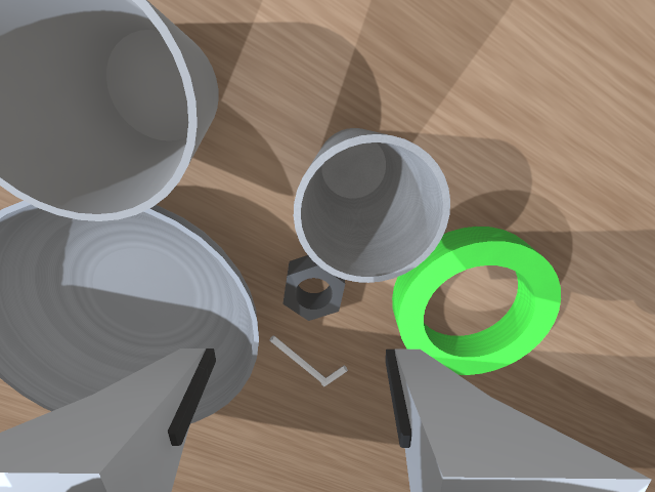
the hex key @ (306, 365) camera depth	12 inches.
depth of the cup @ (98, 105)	8 inches.
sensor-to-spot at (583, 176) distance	9 inches.
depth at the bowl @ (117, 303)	10 inches.
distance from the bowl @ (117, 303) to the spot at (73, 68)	6 inches.
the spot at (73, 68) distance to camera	7 inches.
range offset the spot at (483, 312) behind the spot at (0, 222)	3 inches.
